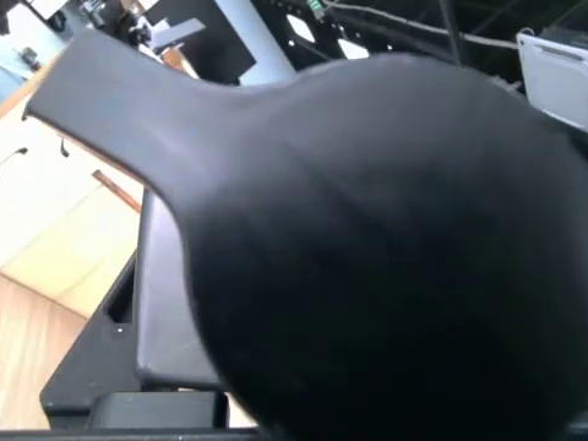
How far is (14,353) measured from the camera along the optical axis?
0.577 metres

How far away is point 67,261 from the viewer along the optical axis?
69.3 centimetres

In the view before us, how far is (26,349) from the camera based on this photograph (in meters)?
0.601

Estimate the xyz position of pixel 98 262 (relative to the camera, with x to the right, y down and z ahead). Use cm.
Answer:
(-35.8, 7.7, 71.5)

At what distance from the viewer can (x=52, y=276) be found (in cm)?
69.5

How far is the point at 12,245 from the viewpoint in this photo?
2.139 ft

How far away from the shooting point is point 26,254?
660 millimetres

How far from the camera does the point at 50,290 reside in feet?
2.327

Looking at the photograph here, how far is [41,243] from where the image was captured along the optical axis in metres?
0.659

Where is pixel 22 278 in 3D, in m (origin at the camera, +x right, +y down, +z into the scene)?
(-0.480, 0.103, 0.678)

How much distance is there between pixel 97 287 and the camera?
29.10 inches

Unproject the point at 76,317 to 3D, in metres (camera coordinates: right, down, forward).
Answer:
(-0.419, 0.188, 0.748)
